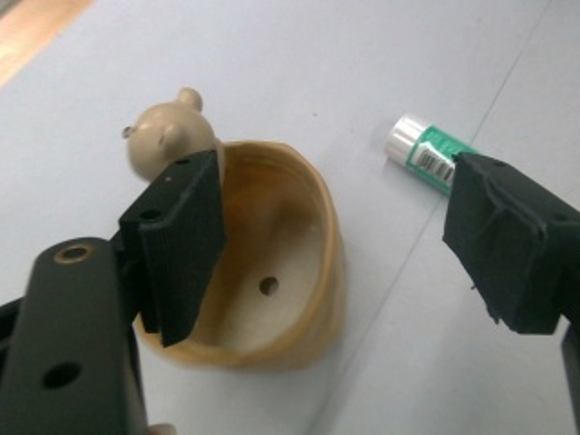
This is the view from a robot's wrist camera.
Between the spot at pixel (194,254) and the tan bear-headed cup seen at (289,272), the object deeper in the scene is the tan bear-headed cup seen at (289,272).
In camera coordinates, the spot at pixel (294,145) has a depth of 23.0 cm.
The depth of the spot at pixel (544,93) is 21.9 cm.
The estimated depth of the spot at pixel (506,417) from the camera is 15.9 cm.
